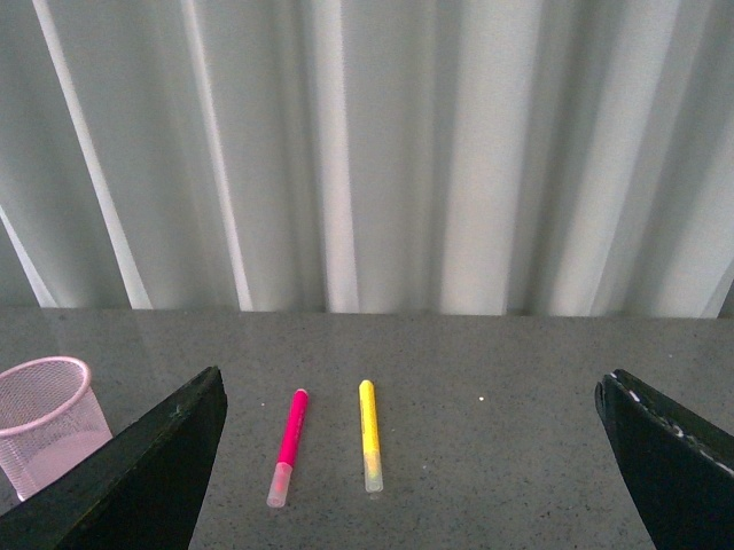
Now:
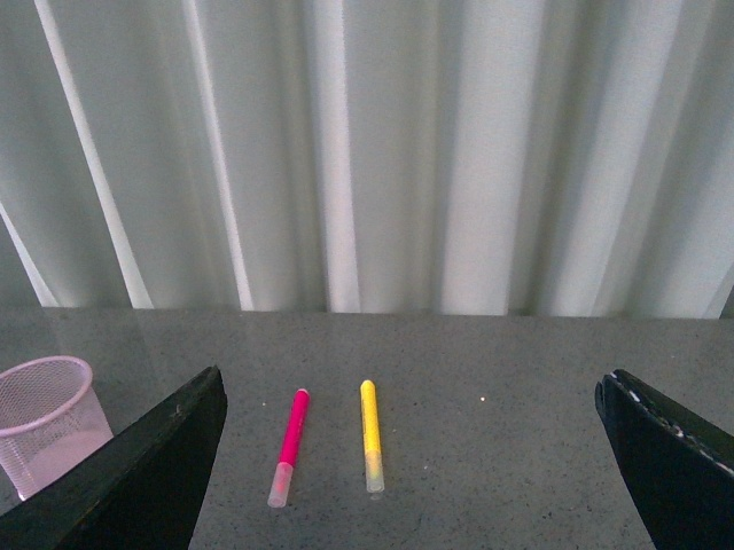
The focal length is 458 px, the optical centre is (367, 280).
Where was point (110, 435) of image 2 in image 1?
[109, 436]
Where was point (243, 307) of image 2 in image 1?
[242, 308]
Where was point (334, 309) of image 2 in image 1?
[332, 310]
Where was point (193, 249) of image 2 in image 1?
[192, 249]
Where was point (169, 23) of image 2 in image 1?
[167, 24]
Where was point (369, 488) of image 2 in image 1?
[368, 488]
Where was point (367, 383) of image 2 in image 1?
[366, 383]
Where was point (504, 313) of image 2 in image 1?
[502, 313]
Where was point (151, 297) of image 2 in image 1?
[151, 298]
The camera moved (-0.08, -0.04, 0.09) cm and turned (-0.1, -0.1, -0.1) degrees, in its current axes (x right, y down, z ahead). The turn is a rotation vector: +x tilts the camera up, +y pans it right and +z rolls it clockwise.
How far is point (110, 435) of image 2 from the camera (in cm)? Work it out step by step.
Match in image 1: (109, 436)
Lens distortion: small
Without the rotation = (109, 436) rotated by (0.1, 0.1, 0.1) degrees = (110, 435)
Parallax in x = 110 - 110 = 0 px, too small to triangulate
Estimated depth ≈ 41.6 cm
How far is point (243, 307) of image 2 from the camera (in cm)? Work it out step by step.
Match in image 1: (242, 308)
Lens distortion: small
Without the rotation = (242, 308) rotated by (0.1, 0.1, 0.1) degrees = (243, 307)
Parallax in x = 243 - 243 = 0 px, too small to triangulate
Estimated depth ≈ 67.8 cm
